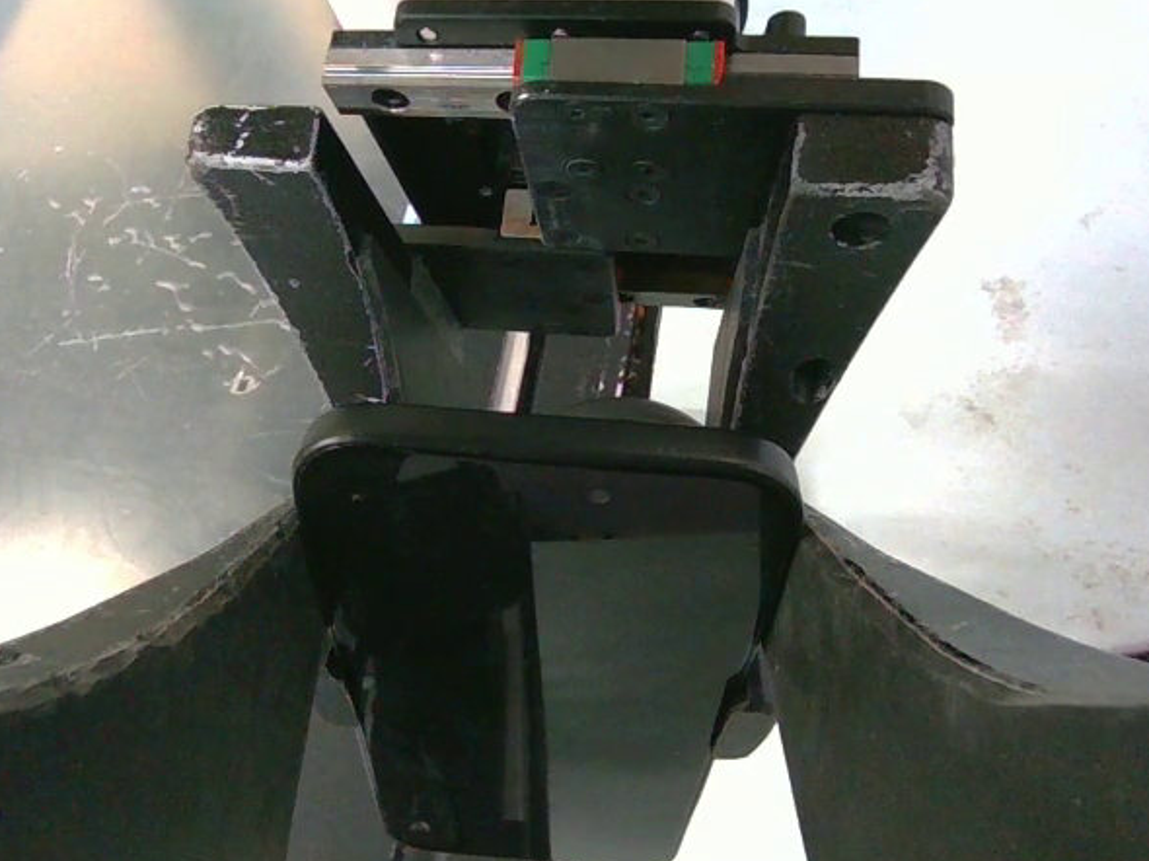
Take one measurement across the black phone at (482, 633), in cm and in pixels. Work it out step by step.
Physical span ≈ 6.6 cm
Edge pixels: (330, 621), (753, 655)
Span in pixels = √((753 − 330)² + (655 − 621)²) = 424 px
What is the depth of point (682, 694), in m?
0.139
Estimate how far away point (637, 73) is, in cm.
11.4
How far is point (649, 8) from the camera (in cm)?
11.8
